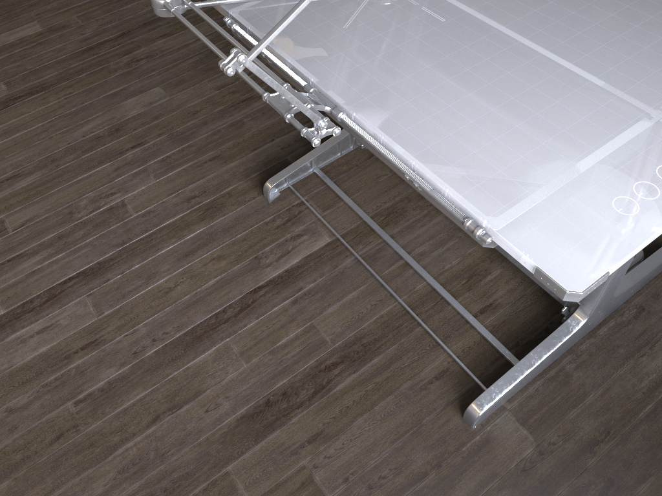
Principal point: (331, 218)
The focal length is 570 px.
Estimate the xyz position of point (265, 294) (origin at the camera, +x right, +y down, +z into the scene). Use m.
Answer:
(-0.21, 0.24, 1.83)

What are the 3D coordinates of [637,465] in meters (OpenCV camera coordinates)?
(0.76, 0.62, 1.42)

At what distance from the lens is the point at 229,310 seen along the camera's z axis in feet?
5.93

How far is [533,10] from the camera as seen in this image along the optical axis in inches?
53.6

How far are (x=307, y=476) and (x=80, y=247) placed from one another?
1.14 meters

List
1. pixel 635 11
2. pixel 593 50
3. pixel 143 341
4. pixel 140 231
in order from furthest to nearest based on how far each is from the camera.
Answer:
pixel 140 231
pixel 143 341
pixel 635 11
pixel 593 50

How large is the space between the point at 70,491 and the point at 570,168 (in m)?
1.45

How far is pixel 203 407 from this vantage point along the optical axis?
1609mm

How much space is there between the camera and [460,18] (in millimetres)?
1360

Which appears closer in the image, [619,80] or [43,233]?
[619,80]

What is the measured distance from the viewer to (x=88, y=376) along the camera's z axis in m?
1.70

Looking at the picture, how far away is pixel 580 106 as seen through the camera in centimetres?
113

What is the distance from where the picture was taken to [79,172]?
2268mm

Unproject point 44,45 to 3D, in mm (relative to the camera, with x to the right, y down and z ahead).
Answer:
(-1442, -871, 2886)

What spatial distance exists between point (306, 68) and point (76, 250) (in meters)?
1.21

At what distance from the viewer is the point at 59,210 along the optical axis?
214 centimetres

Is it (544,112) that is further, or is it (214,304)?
(214,304)

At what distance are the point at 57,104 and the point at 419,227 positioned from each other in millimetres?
1734

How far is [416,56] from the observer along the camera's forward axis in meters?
1.27

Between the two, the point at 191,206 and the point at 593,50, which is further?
the point at 191,206

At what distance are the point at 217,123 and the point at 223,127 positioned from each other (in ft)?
0.13

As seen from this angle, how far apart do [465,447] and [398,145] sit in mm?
861

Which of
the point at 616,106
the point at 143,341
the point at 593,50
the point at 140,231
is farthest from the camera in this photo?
the point at 140,231
